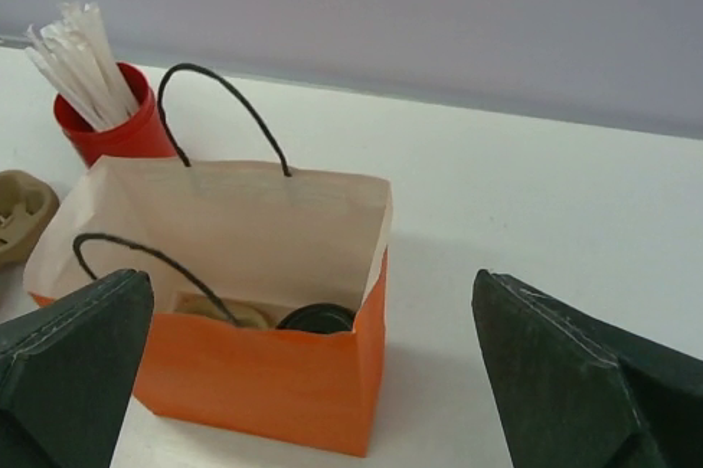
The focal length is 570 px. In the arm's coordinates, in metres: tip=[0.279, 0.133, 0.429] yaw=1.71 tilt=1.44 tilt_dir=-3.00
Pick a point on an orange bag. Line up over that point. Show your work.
Orange bag: pixel (278, 242)
Going straight down, the gripper lands at: (346, 456)
Offset right in the picture: about -0.046 m
Offset up in the picture: about 0.144 m
Picture right, in the arm's axes = (cos(yaw), sin(yaw)) = (cos(1.71), sin(1.71)) = (-0.139, 0.990)
Picture up, in the arm's axes = (-sin(yaw), cos(yaw)) = (-0.990, -0.139)
Move = offset right * picture right + offset up * picture up = -0.046 * (-0.139, 0.990) + 0.144 * (-0.990, -0.139) = (-0.136, -0.066) m
Target = tip + move = (0.279, 0.133) + (-0.136, -0.066) = (0.143, 0.067) m
Distance to move = sqrt((-0.136)^2 + (-0.066)^2) = 0.151 m
Lined up to begin with (within 0.02 m)? 0.151 >= 0.02, so no
